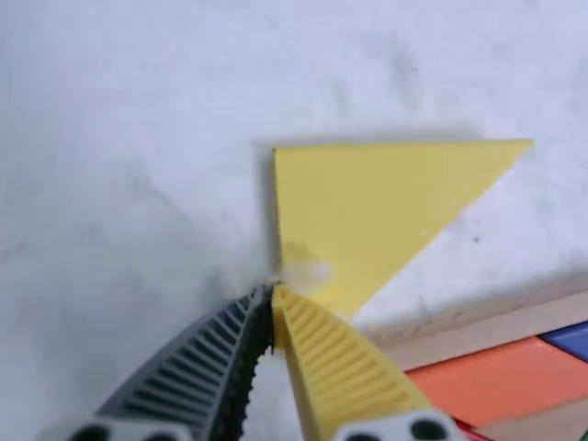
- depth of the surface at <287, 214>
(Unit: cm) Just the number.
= 12.3
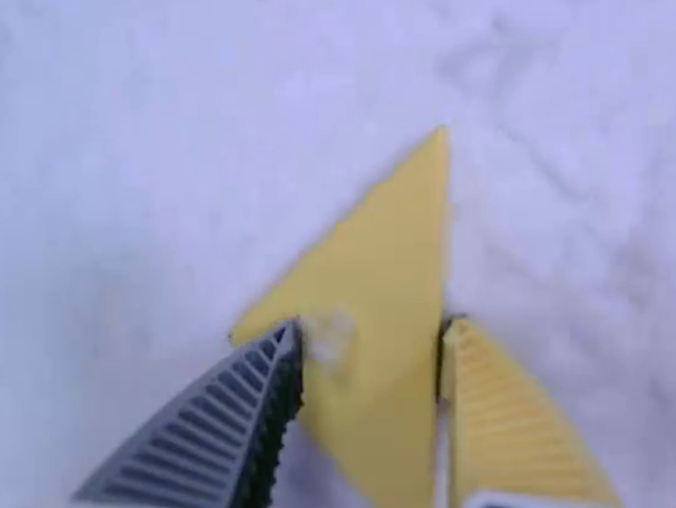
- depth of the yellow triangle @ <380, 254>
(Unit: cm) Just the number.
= 12.5
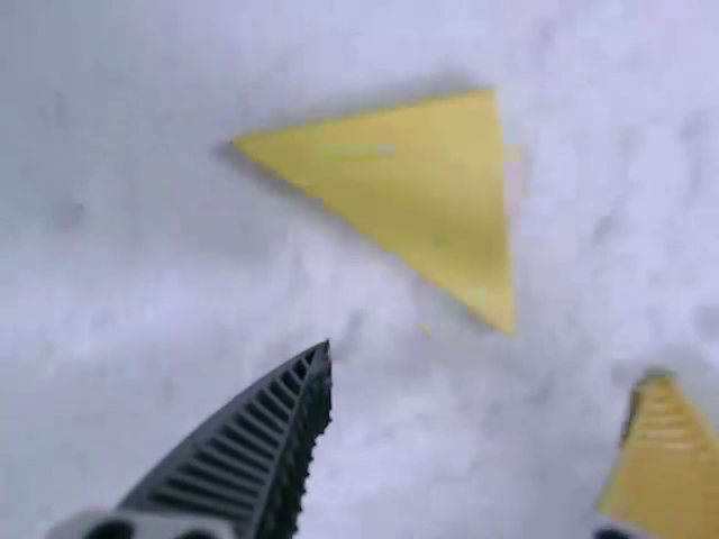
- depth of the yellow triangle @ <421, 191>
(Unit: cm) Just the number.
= 14.3
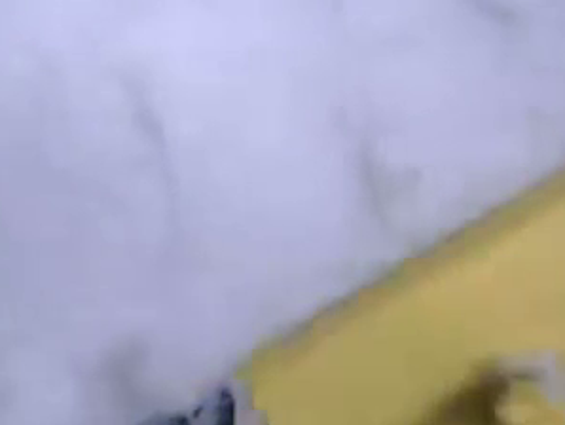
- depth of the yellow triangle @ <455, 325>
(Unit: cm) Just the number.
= 11.7
